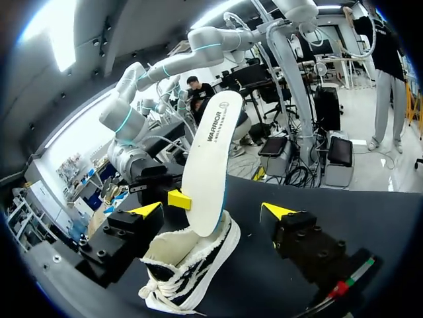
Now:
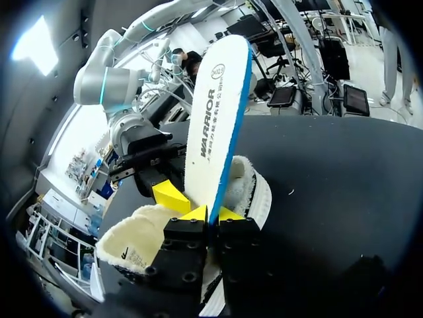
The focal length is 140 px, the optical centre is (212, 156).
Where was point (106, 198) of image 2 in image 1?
[93, 208]
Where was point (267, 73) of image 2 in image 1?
[264, 117]
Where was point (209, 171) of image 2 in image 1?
[202, 221]
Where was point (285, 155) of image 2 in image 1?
[250, 211]
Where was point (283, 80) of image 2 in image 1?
[276, 129]
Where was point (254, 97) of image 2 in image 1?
[249, 141]
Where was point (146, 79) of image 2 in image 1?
[152, 109]
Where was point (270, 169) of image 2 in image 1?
[239, 219]
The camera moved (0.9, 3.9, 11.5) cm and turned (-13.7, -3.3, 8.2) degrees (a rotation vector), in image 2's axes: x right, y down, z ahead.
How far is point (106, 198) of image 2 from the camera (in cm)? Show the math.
Same point in image 1: (93, 208)
Lens distortion: too large to triangulate
Depth ~ 303.2 cm
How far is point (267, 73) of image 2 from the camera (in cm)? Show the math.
Same point in image 1: (264, 117)
Lens distortion: too large to triangulate
Depth ~ 198.7 cm
